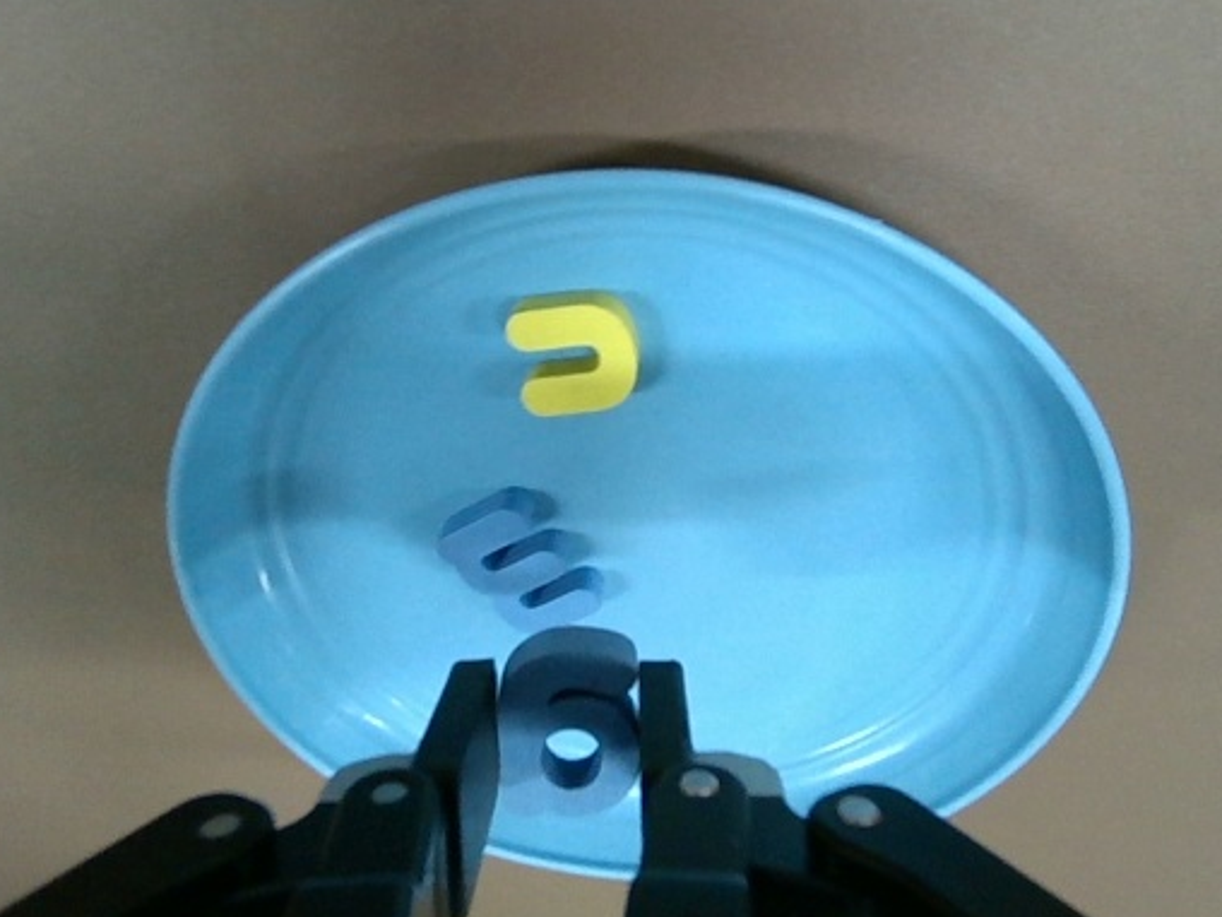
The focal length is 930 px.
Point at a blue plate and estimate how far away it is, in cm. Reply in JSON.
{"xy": [845, 506], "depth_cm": 20.3}
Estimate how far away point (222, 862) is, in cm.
10.3
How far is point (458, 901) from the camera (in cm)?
12.8
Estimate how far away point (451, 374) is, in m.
0.192
